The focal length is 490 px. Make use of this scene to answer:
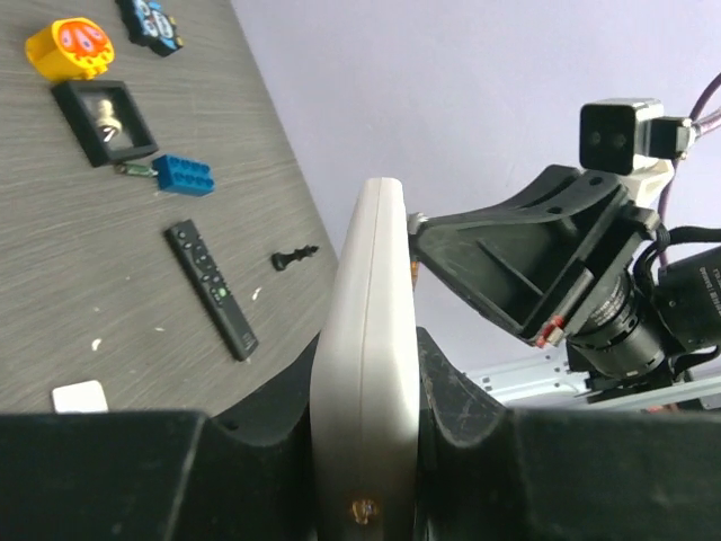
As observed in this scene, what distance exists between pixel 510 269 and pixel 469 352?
0.659 metres

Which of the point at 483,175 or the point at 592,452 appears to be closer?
the point at 592,452

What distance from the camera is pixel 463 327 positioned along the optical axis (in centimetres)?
87.4

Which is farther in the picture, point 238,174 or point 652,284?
point 238,174

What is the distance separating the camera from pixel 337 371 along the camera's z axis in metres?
0.076

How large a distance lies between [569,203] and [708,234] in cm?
11.3

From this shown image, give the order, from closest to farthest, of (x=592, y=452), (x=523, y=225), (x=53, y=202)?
(x=592, y=452) < (x=523, y=225) < (x=53, y=202)

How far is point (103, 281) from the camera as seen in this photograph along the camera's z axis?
0.392 meters

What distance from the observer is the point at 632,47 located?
689mm

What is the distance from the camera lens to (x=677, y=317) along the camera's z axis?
11.26 inches

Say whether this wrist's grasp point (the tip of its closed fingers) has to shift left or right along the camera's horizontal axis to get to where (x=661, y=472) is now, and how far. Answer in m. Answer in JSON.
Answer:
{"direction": "right", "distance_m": 0.017}

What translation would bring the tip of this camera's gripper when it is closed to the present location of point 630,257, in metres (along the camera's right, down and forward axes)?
(0.144, -0.026, 0.108)

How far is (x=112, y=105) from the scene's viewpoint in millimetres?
449

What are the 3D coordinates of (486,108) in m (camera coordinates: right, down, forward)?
(0.198, -0.255, 0.759)

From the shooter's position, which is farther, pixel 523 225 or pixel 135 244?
pixel 135 244

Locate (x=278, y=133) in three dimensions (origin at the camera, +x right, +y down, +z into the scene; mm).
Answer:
(-132, -222, 795)

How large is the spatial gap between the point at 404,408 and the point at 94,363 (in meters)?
0.354

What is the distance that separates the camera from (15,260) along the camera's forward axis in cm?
33.3

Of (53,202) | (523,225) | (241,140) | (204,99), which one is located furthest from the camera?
(241,140)

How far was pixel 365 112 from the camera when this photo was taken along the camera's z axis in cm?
80.2

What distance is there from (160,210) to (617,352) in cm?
41.4

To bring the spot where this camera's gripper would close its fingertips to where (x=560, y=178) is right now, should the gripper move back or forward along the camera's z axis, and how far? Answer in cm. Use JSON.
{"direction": "forward", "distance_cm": 13.2}

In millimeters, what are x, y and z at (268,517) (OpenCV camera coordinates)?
(-10, 26, 52)

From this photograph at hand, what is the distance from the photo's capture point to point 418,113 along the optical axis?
30.85 inches

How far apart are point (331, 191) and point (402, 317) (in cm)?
77.6

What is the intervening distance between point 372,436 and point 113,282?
0.385 meters

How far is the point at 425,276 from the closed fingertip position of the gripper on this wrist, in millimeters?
725
